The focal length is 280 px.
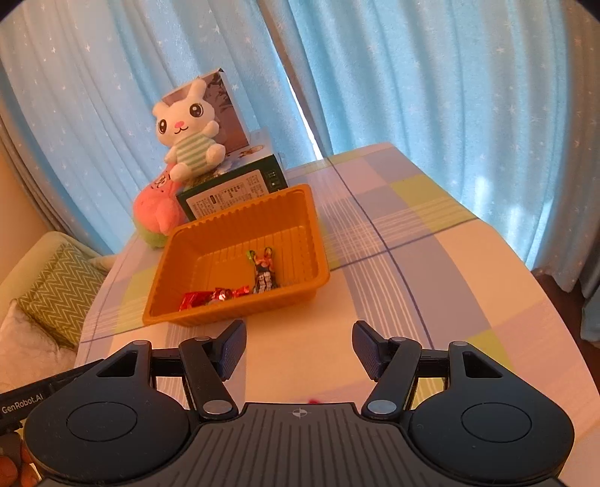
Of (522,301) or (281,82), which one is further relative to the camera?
(281,82)

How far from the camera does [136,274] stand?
1.859 ft

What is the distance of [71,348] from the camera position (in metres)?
0.878

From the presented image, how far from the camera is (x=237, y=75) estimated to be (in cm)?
60.6

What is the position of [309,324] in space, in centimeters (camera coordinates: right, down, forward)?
(1.0, 8.2, 34.6)

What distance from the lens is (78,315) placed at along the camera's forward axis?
2.960 feet

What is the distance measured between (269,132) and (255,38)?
0.249 metres

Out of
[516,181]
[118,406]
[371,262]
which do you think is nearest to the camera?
[118,406]

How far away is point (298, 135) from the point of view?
2.257 feet

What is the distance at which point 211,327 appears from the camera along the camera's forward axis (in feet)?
1.277

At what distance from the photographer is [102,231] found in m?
1.165

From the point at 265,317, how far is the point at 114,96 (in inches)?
33.82

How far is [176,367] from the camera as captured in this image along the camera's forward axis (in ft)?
0.273

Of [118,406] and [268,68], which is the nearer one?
[118,406]

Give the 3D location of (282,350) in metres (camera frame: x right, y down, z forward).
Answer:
(-0.022, 0.111, 0.329)

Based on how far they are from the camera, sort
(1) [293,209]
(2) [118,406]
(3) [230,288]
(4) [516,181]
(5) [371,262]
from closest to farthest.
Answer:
(2) [118,406]
(5) [371,262]
(3) [230,288]
(1) [293,209]
(4) [516,181]

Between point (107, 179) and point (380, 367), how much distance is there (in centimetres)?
124.7

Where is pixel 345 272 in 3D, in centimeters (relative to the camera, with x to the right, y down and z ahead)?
(6.3, 1.9, 39.0)

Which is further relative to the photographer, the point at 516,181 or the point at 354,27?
the point at 516,181

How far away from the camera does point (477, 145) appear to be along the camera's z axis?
66.2 centimetres

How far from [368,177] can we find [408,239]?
0.707 ft

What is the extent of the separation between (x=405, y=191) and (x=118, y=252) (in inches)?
54.31

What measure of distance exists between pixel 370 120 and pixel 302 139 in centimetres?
19.9
